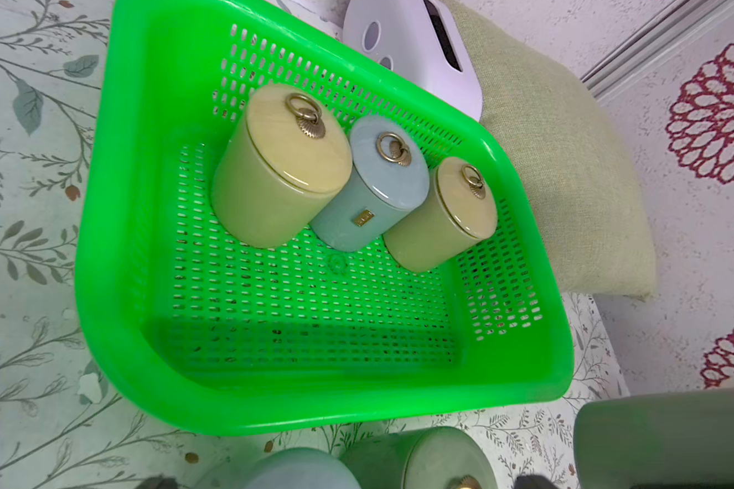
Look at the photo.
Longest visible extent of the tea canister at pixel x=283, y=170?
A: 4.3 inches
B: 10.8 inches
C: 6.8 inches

A

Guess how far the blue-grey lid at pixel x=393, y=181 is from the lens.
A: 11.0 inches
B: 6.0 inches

A

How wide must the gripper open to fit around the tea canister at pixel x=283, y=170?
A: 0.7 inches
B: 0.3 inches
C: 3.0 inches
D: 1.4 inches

C

